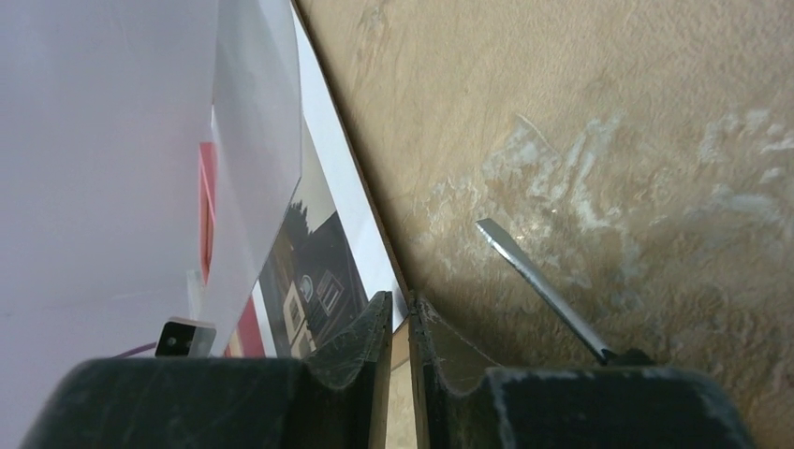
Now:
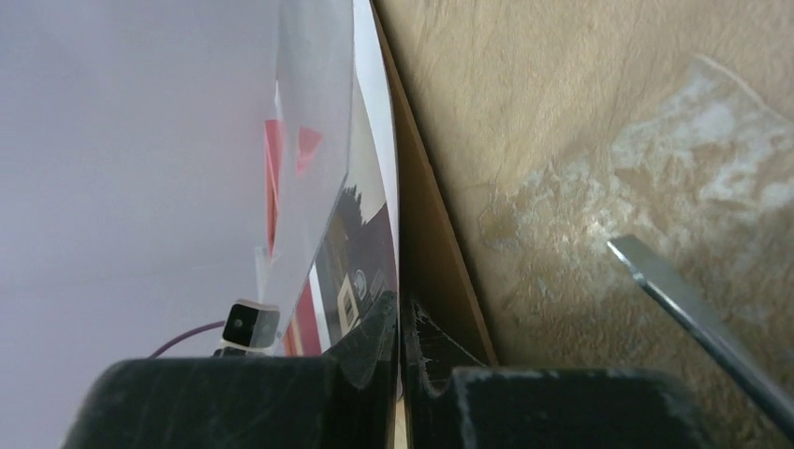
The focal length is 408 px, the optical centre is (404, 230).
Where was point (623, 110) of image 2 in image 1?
[486, 144]
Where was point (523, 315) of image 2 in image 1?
[438, 288]
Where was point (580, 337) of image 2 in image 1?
[473, 294]
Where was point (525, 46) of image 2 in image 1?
[429, 98]
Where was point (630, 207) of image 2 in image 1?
[494, 203]
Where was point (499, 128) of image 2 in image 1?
[415, 154]
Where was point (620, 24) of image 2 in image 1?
[482, 92]
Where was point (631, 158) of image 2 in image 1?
[493, 173]
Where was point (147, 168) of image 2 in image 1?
[67, 192]
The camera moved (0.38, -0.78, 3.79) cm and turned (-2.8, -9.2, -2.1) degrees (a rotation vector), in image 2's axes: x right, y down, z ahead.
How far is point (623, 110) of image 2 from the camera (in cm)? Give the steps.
Match in image 1: (486, 144)
Lens distortion: small
With the camera's turn undone = (486, 144) rotated by (2.8, 9.2, 2.1) degrees = (562, 123)
Parallax in x = 562 - 623 = -61 px
Pixels from centre = 562 - 404 = 158 px
Depth = (focal length * move right - pixels from centre * move ahead) / parallax = (408 * 0.38 - 158 * 3.79) / (-61) = (155.04 - 598.82) / (-61) = -443.78 / (-61) = 7.3 cm
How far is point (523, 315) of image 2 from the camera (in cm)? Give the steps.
Match in image 1: (438, 288)
Lens distortion: small
With the camera's turn undone = (438, 288) rotated by (2.8, 9.2, 2.1) degrees = (503, 271)
Parallax in y = 271 - 315 = -44 px
Pixels from centre = 271 - 230 = 41 px
Depth = (focal length * move down - pixels from centre * move ahead) / parallax = (408 * (-0.78) - 41 * 3.79) / (-44) = (-318.24 - 155.39) / (-44) = -473.63 / (-44) = 10.8 cm
